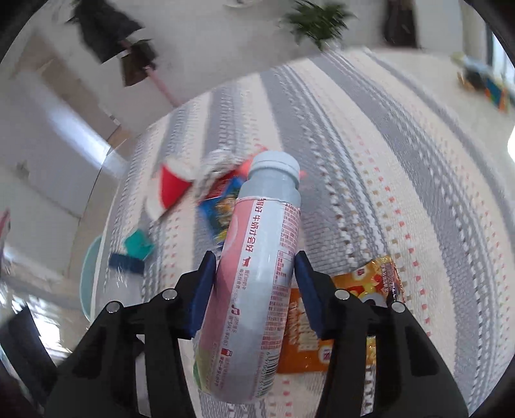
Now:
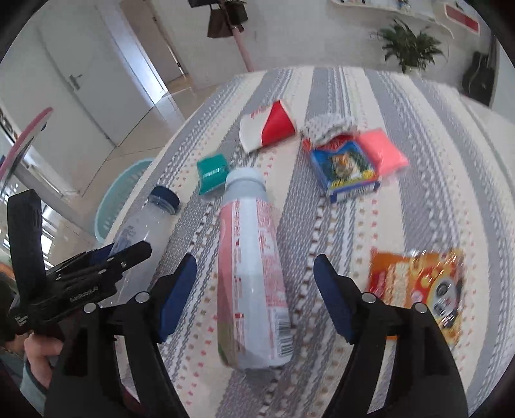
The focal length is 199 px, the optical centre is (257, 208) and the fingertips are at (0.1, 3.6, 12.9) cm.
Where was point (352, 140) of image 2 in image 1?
[235, 176]
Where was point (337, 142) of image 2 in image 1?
[221, 184]
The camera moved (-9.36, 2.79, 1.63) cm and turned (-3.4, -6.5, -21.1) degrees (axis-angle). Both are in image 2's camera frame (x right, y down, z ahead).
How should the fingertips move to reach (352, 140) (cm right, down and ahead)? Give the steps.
Same point in image 1: (235, 176)
Lens distortion: too large to triangulate
Depth by eye ~ 20.5 cm
Right of the camera ~ 11.2 cm
Down from the camera ~ -8.0 cm
From the fingertips = (right, down, depth) - fingertips = (11.2, -8.0, 20.5) - (0.1, 3.6, 12.9) = (11.1, -11.6, 7.6) cm
Would closing now pinch that exact spot? no
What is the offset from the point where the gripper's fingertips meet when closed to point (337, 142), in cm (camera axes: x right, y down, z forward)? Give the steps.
Same point in image 1: (221, 184)
Lens distortion: too large to triangulate
Depth by eye ~ 20.9 cm
Right of the camera ~ 9.4 cm
Down from the camera ~ -7.7 cm
From the fingertips = (right, down, depth) - fingertips = (9.4, -7.7, 20.9) - (0.1, 3.6, 12.9) = (9.3, -11.3, 8.0) cm
Would closing now pinch that exact spot? no
